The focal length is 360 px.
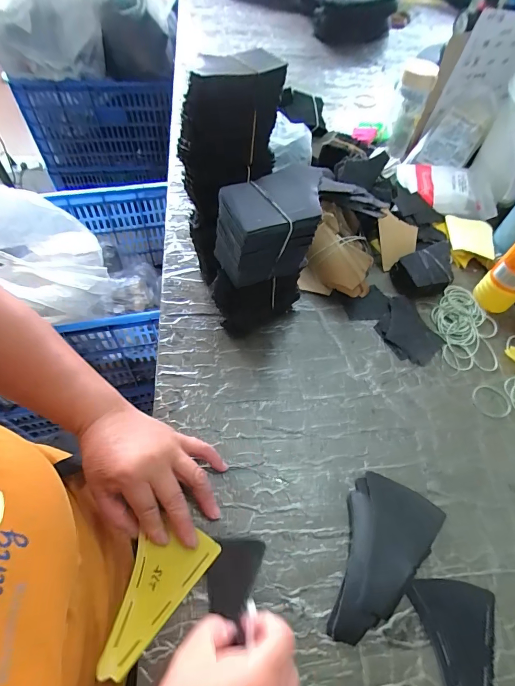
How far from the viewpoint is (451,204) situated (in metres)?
0.626

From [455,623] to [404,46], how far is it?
1278mm

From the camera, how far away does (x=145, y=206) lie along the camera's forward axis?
3.077ft

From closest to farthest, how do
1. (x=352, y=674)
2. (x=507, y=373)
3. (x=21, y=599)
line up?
1. (x=21, y=599)
2. (x=352, y=674)
3. (x=507, y=373)

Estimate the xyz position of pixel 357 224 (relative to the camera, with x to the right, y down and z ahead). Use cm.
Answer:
(13.5, -16.0, 49.4)

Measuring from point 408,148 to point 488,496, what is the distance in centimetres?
61.9

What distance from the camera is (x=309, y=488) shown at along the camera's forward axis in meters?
0.389

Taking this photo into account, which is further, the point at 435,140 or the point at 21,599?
the point at 435,140

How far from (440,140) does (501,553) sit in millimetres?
659

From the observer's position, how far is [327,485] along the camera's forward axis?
0.393 metres

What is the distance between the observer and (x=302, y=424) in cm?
42.7

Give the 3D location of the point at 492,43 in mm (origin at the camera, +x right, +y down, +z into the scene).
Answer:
(378, -482, 585)

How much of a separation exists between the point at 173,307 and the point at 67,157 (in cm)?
115.3

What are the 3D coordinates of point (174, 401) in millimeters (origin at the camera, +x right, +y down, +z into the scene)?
(-97, 68, 426)

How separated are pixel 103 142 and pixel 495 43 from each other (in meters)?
1.157

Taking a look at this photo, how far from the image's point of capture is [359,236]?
498 mm

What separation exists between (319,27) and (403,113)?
0.455 meters

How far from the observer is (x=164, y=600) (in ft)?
1.065

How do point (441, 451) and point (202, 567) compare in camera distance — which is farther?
point (441, 451)

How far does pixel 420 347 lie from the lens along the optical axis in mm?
494

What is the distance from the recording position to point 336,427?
42.9cm

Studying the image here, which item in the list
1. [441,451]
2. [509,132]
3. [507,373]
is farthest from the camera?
[509,132]

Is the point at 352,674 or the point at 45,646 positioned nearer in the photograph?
the point at 45,646
